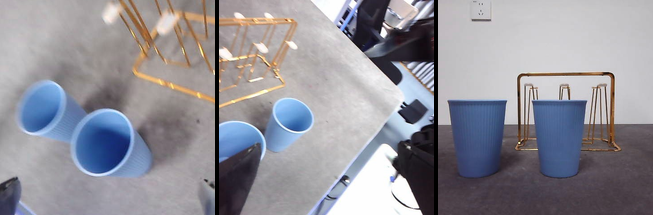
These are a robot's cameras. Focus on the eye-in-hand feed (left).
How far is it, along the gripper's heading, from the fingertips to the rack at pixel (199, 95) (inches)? roughly 10.3 in
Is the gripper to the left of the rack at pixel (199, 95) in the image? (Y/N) Y
